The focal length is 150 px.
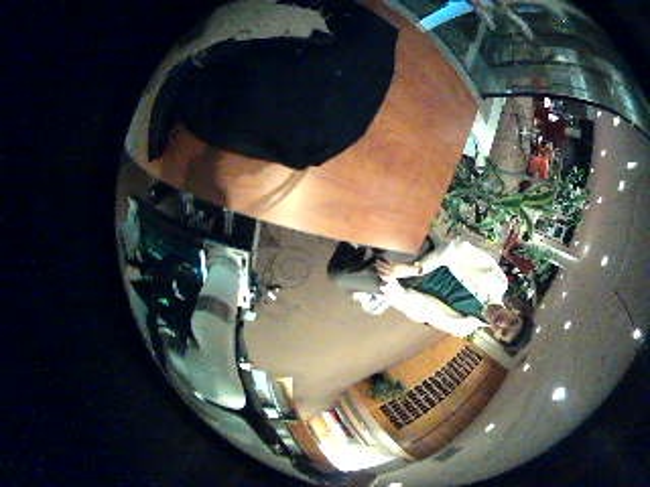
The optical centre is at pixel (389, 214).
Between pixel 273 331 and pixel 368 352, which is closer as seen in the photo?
pixel 273 331

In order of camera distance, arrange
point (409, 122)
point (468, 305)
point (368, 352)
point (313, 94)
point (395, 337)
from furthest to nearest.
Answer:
point (395, 337) → point (368, 352) → point (468, 305) → point (409, 122) → point (313, 94)

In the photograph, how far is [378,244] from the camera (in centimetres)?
40.5

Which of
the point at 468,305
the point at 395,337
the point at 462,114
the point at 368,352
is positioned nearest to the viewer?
the point at 462,114

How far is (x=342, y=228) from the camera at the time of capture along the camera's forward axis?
333 mm

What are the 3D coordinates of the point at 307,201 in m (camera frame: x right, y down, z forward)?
(-0.161, -0.025, 0.275)

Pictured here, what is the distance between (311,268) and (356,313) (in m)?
0.885

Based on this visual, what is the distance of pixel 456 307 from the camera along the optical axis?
681 mm

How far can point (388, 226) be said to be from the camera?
1.324ft

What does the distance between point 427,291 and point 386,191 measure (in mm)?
660

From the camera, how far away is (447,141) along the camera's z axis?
420 millimetres

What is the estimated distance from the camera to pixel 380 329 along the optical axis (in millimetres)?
1977

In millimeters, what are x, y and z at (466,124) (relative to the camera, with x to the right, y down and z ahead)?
(261, -308, 441)

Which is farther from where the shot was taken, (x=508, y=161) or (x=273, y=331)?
(x=508, y=161)

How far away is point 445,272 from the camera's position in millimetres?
767

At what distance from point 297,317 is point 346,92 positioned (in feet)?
5.774

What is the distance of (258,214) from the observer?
22.9 cm

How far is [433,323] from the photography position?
0.701 m

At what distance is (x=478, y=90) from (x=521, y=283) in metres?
5.471

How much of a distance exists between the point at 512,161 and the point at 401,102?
3815mm

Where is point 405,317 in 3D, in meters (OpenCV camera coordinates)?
(0.251, 1.711, 2.222)

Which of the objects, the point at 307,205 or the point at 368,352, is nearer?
the point at 307,205

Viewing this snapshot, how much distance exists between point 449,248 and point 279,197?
0.715 meters
